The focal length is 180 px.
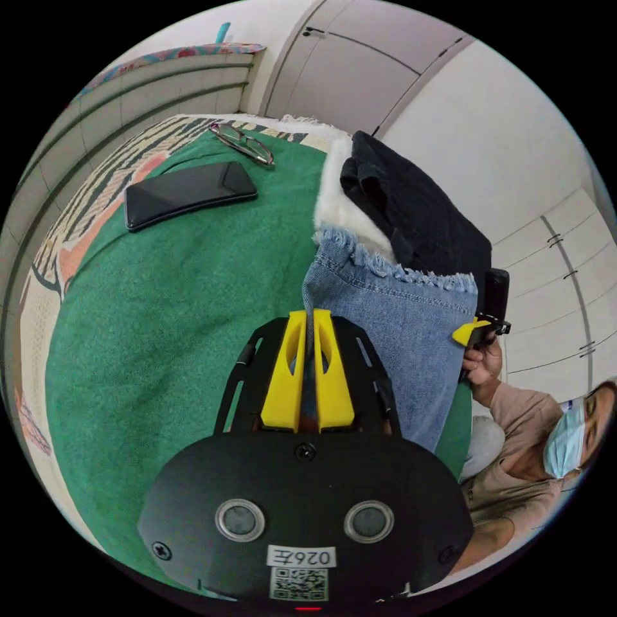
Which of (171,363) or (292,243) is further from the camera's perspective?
(292,243)

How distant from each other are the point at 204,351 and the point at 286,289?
0.284 feet

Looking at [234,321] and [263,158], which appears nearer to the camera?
[234,321]

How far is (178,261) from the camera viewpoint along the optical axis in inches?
5.35

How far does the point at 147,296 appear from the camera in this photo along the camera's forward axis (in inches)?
4.55

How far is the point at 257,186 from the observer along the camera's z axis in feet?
0.659

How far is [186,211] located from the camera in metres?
0.155

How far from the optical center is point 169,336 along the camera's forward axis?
0.114 metres

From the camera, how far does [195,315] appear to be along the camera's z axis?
5.00 inches

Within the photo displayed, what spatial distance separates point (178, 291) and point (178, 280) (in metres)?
0.011

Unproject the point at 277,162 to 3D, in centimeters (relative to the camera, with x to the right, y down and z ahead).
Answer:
(-5.4, -25.7, 23.8)

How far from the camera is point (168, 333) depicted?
11.5cm

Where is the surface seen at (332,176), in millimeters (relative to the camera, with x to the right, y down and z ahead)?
(38, -234, 252)

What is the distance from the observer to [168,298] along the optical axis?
0.403 feet

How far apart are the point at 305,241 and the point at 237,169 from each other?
0.166 meters

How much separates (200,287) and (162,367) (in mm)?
71

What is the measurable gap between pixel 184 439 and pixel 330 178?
37.6 cm

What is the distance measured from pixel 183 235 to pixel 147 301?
0.248 feet

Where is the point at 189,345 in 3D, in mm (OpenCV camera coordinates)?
(-92, 23, 119)

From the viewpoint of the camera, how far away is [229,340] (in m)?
0.131
